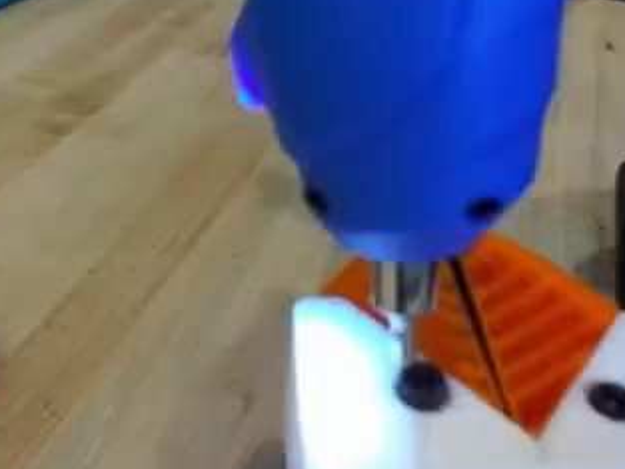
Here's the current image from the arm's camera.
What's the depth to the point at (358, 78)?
Roughly 4.6 inches.

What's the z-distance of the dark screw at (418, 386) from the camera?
3.6 inches from the camera.

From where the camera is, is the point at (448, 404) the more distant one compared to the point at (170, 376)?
no

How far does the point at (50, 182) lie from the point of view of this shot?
Estimated at 18.4 inches.

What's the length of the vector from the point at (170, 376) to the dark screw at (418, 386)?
11.2 inches

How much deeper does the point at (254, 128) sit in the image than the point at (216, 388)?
7.7 inches more distance.

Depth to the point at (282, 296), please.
I'd estimate 16.2 inches.

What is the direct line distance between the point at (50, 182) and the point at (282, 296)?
Looks like 7.1 inches.

